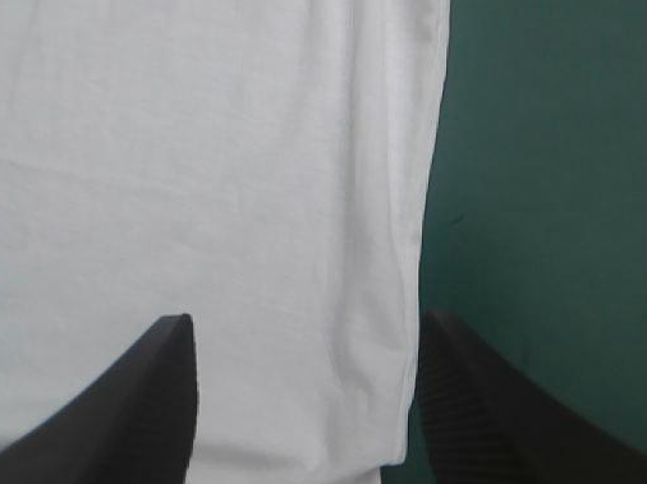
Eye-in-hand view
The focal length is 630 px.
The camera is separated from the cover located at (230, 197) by 0.31 m.
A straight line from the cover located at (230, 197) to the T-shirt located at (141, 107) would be 0.07 m long.
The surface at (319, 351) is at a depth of 0.31 m.
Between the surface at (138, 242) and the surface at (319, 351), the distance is 0.11 m.
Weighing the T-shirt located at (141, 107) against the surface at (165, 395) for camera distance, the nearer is the surface at (165, 395).
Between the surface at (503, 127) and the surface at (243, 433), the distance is 0.19 m.
